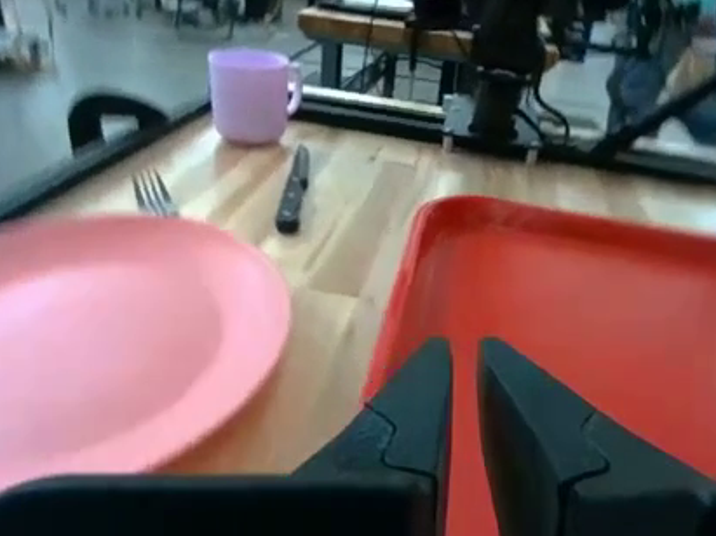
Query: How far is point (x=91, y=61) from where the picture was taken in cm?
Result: About 414 cm.
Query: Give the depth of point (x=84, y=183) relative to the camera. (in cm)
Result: Maybe 54 cm.
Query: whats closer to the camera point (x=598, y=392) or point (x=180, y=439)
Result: Going with point (x=180, y=439).
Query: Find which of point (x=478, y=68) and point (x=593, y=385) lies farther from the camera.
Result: I think point (x=478, y=68).
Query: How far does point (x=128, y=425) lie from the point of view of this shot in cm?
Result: 30 cm.
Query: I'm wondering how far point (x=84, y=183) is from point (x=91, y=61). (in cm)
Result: Around 416 cm.
